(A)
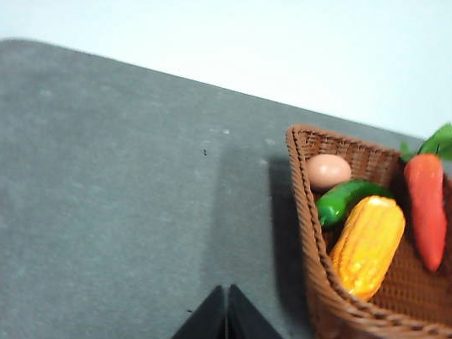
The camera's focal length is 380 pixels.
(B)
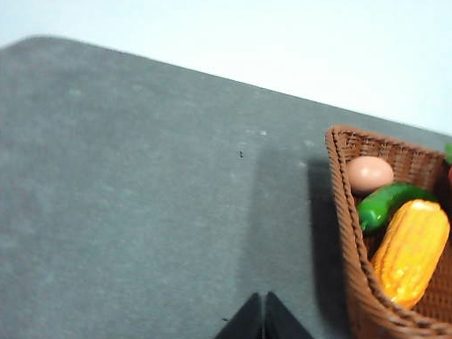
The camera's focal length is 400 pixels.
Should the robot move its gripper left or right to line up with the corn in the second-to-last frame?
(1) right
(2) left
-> 1
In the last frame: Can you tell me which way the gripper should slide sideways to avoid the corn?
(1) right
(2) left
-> 2
